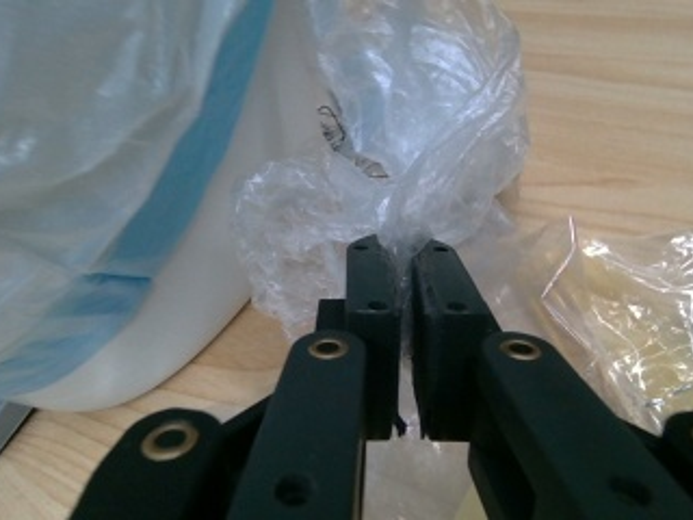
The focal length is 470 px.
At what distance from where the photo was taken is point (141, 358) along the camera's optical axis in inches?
5.83

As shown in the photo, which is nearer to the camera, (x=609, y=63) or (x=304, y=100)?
(x=304, y=100)

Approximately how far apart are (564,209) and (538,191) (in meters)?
0.01

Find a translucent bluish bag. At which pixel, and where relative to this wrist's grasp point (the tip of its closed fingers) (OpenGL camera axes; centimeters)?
[40,163], offset (-6.5, 2.3, 2.9)

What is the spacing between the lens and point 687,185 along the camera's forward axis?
0.16 m

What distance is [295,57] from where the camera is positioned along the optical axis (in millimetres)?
138

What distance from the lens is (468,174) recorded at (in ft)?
0.41

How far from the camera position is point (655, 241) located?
15.2 centimetres

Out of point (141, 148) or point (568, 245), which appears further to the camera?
point (568, 245)

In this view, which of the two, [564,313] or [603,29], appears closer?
[564,313]

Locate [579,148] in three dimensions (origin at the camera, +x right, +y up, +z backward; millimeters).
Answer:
(91, 43, -180)

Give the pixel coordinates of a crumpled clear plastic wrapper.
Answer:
(421, 131)

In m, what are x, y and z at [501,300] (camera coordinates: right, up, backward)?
(0.049, -0.013, -0.149)

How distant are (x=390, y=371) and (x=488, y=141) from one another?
7.8cm

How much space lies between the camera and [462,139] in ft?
0.42

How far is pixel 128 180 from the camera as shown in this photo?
9.6cm

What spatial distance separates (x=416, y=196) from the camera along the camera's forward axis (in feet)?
0.40

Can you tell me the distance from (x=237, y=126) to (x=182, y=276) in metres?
0.05

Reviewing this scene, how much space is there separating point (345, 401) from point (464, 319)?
0.087 feet
